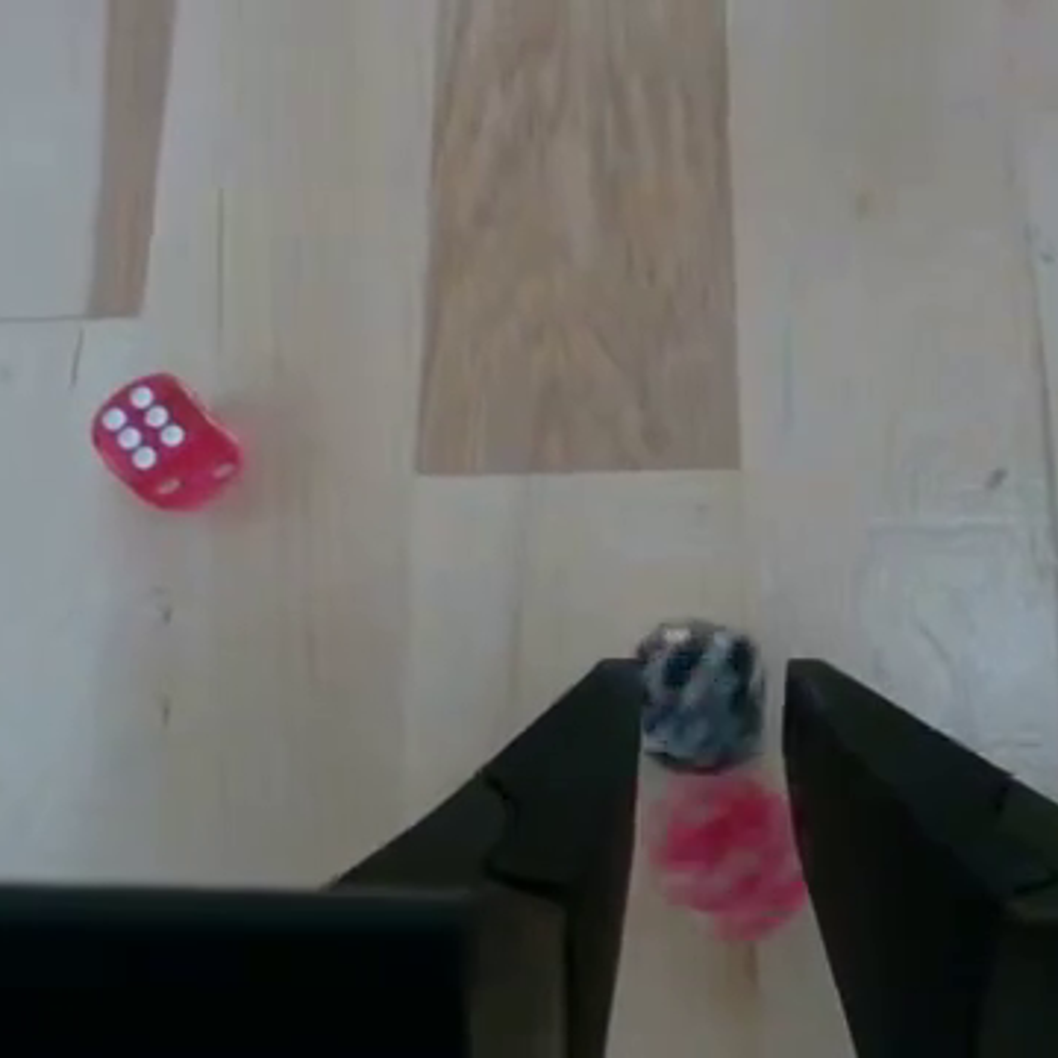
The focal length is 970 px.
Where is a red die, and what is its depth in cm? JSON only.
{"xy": [166, 445], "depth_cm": 12.8}
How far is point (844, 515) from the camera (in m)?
0.134
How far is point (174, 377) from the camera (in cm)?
14.3
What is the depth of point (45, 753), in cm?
13.2
